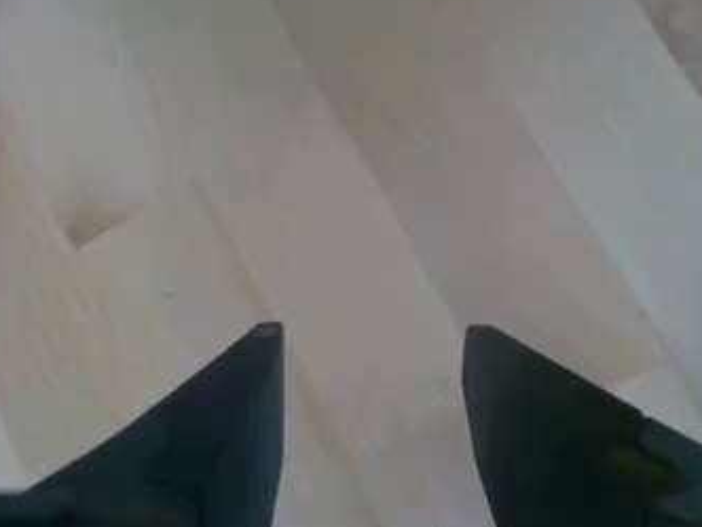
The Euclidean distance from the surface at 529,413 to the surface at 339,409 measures 13.0 centimeters.
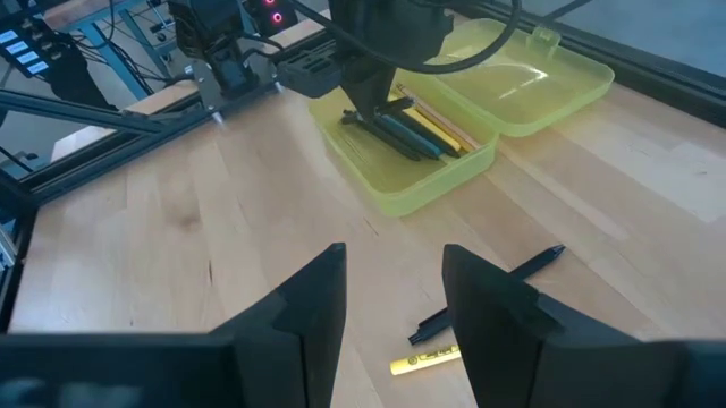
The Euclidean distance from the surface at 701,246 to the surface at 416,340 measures 22.6 centimeters.
